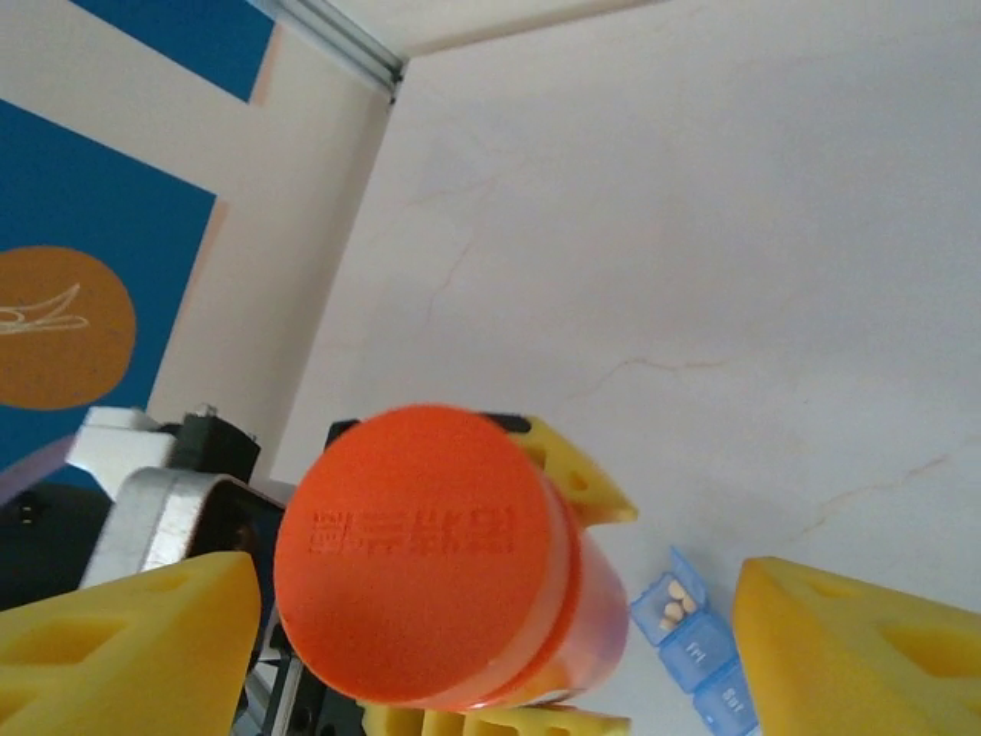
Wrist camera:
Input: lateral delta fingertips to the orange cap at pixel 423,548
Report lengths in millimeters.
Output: Looks like 11 mm to the left.
